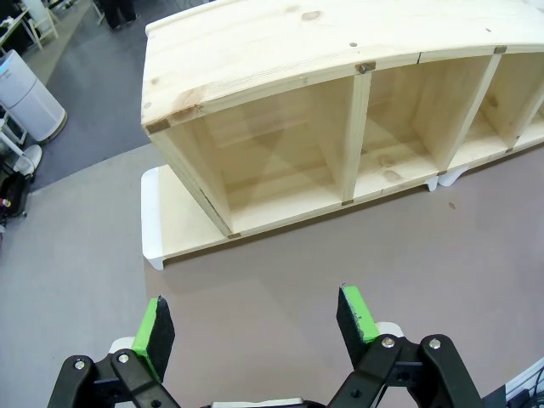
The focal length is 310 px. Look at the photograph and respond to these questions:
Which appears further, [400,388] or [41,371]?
[41,371]

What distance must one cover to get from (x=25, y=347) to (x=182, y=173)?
5.500 ft

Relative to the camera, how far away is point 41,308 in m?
1.277

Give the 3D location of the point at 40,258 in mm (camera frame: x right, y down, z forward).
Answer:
(-1287, 275, 1418)

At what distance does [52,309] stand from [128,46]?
2.148 meters

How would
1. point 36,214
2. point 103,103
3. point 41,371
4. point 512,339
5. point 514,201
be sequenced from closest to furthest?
1. point 512,339
2. point 514,201
3. point 41,371
4. point 36,214
5. point 103,103

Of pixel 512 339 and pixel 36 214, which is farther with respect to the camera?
pixel 36 214

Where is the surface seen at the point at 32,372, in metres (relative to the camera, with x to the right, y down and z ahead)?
(-1.215, 0.845, 1.107)

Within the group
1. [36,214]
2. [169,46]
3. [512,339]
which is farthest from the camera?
[36,214]

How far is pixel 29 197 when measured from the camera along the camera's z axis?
1.651 meters

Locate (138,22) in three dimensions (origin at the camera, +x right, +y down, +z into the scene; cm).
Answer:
(-122.4, -182.0, 241.8)

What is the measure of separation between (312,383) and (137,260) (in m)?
1.119

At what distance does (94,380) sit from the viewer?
0.083m

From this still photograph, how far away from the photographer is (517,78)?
37.3cm

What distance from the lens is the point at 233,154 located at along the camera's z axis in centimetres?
54.9

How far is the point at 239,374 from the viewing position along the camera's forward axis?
0.436m

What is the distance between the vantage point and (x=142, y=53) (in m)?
2.090

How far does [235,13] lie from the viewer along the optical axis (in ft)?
0.975

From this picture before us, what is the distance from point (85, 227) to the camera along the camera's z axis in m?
1.451

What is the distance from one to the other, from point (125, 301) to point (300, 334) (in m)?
1.061

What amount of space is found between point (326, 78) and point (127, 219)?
4.583ft

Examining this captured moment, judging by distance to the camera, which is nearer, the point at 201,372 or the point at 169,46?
the point at 169,46

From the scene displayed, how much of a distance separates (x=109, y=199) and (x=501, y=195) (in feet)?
5.427
